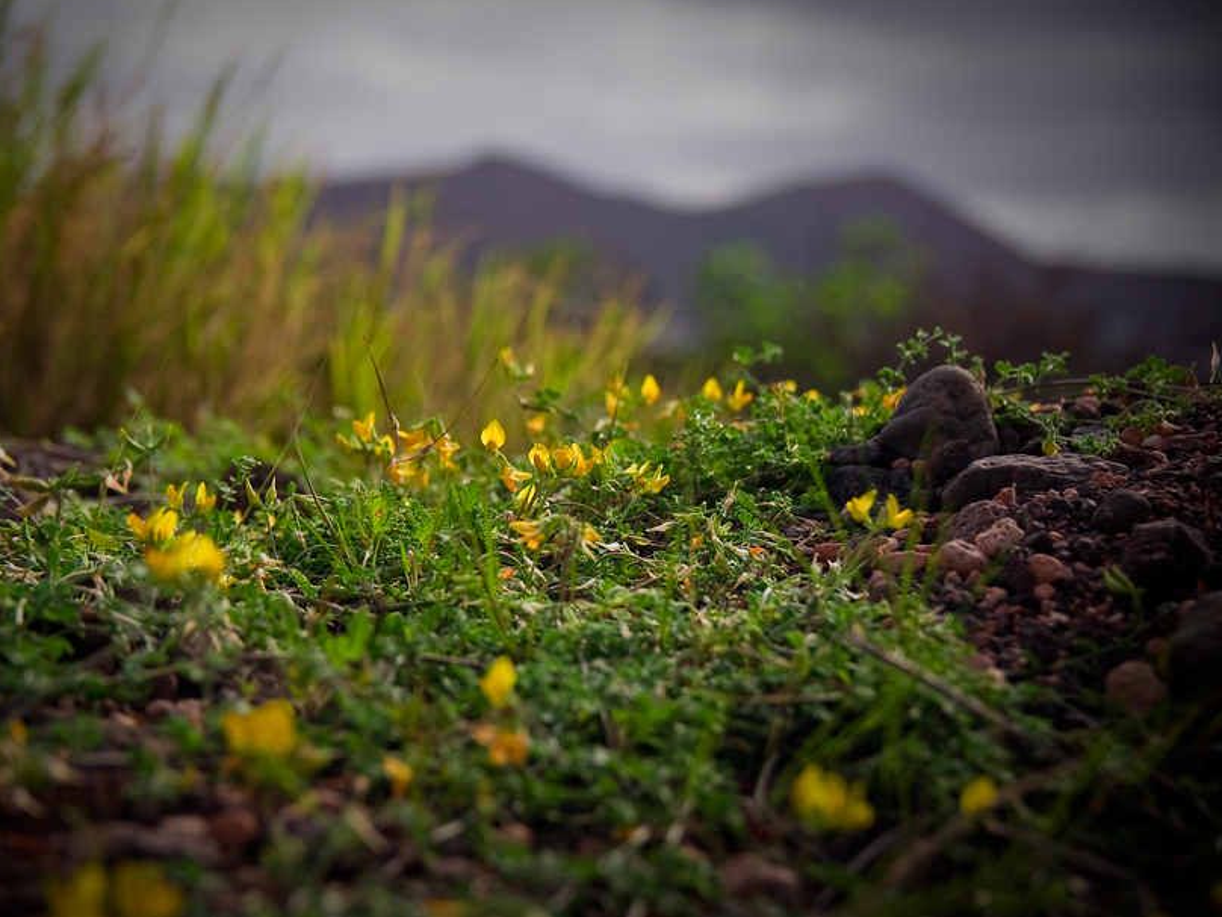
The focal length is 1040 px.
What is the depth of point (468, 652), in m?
0.570
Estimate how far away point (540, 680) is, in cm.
53.0
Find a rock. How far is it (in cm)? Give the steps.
Position in the image: (1023, 475)
Edges: (942, 489), (1124, 465)
Span in the image = √((1124 − 942)² + (489 − 465)²) = 184 px
Real span ≈ 12.0 cm
Distance from the camera = focal length × real span / span in the image = 1040 × 12.0 / 184 = 67.8 cm
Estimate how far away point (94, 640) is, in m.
0.558
